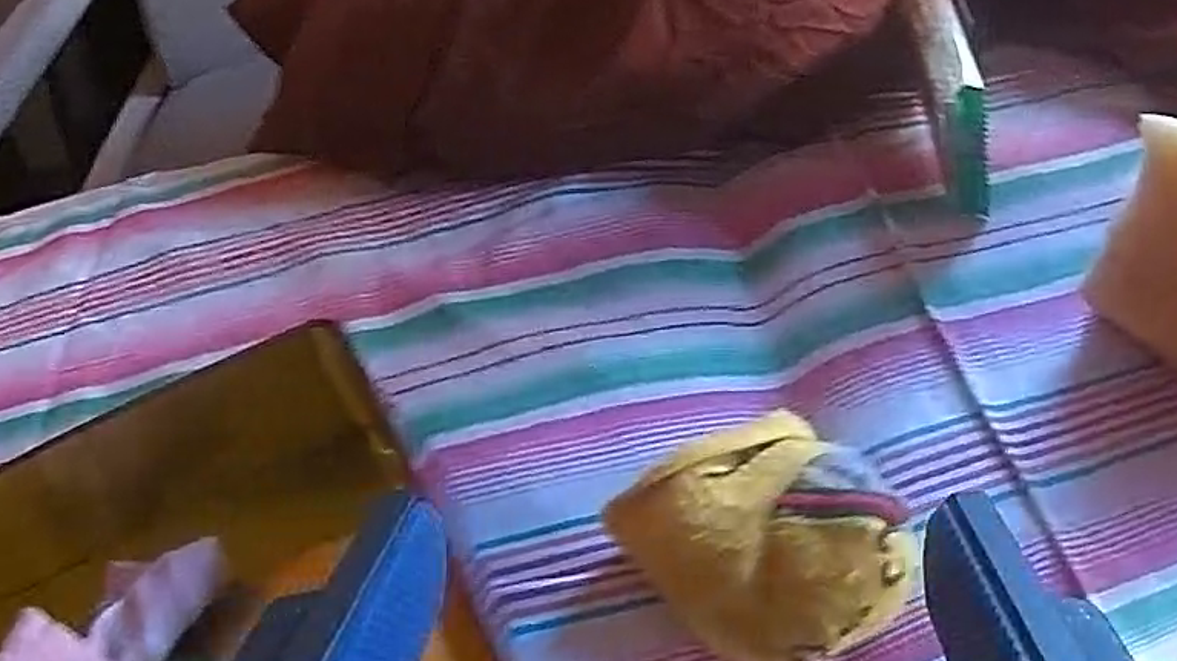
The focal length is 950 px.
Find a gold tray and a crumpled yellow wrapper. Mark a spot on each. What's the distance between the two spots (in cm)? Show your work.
Gold tray: pixel (121, 488), depth: about 26.3 cm
Crumpled yellow wrapper: pixel (766, 565), depth: about 21.5 cm
Difference across the image: about 20.3 cm
Depth difference = 26.3 - 21.5 = 4.8 cm
Distance = sqrt(difference across the image^2 + depth difference^2) = sqrt(20.3^2 + 4.8^2) = 20.9 cm
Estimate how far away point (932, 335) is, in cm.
30.6
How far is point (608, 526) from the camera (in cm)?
24.4
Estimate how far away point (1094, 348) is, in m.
0.298
